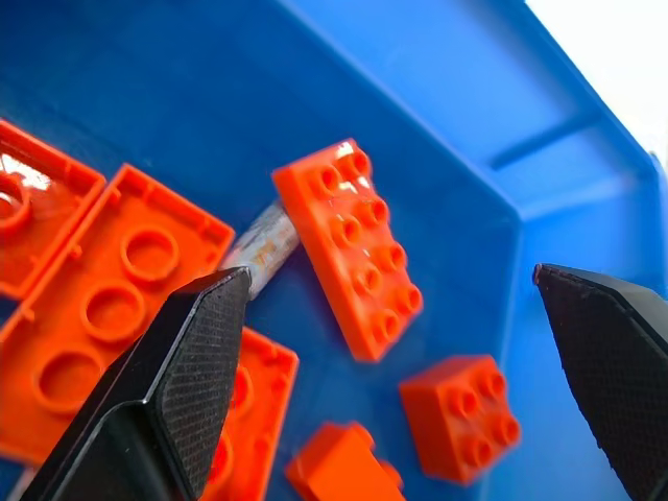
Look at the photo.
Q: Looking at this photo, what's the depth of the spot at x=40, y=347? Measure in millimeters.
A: 82 millimeters.
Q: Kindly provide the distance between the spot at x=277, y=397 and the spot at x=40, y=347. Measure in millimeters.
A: 54 millimeters.
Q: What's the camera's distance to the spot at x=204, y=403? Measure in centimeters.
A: 7.0 centimeters.
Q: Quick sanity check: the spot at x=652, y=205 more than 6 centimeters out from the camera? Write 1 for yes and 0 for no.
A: 1
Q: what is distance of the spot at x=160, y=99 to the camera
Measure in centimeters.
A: 12.0 centimeters.
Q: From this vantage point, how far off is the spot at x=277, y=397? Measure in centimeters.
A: 10.6 centimeters.
